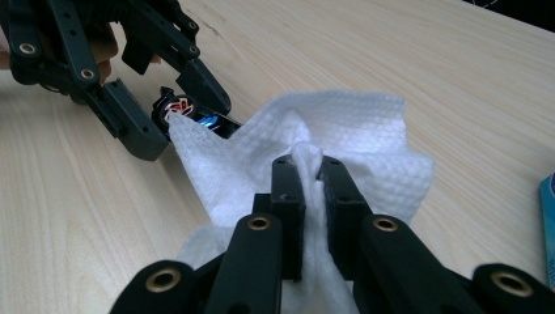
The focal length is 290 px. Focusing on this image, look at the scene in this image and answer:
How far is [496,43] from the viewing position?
0.329 meters

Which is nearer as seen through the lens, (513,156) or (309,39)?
(513,156)

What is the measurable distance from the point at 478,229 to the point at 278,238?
0.567 feet

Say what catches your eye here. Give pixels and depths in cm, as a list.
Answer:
- wipe [340,131]: 14.2 cm

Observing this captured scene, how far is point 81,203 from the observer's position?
187 mm

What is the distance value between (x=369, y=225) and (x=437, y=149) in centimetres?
18.6

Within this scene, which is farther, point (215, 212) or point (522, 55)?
point (522, 55)

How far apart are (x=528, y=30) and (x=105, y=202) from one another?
1.612 ft

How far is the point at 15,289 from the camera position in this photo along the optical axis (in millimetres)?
153

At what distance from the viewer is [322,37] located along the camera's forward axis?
0.335 m

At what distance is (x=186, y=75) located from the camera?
18.5 cm

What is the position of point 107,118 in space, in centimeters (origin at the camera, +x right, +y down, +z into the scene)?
(-8.5, -1.9, 14.3)

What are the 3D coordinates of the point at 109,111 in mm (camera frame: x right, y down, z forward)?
(-85, -23, 143)

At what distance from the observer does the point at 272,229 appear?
66 millimetres

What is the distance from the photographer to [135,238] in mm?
172

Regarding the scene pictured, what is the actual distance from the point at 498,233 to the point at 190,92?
21.6 cm

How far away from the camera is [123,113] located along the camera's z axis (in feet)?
0.452

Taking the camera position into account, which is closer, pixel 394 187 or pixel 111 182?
pixel 394 187
